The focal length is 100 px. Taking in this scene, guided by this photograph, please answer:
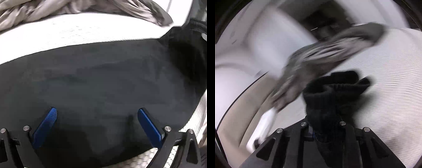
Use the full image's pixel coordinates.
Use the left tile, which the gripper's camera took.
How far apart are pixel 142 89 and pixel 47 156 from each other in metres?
0.205

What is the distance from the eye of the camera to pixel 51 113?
97mm

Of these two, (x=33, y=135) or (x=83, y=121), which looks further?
(x=83, y=121)

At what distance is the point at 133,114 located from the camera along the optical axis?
15.3 cm

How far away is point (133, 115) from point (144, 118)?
54 millimetres

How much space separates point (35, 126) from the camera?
0.212 feet

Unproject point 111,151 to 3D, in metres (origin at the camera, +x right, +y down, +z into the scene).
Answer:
(0.013, 0.097, 0.114)

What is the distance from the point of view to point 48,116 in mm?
88

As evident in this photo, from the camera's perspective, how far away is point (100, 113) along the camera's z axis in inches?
5.79

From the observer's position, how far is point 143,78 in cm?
20.2

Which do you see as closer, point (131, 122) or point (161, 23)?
point (131, 122)

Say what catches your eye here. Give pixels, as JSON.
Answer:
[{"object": "bed", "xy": [68, 33]}]

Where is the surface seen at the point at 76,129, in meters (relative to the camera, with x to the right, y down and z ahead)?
(-0.037, 0.065, 0.125)

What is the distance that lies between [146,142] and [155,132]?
3.17 inches

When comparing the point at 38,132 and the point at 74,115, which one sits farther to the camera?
the point at 74,115

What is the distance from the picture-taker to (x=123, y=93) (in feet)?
0.574

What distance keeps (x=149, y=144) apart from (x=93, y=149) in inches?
3.63

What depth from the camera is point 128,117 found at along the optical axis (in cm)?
14.9
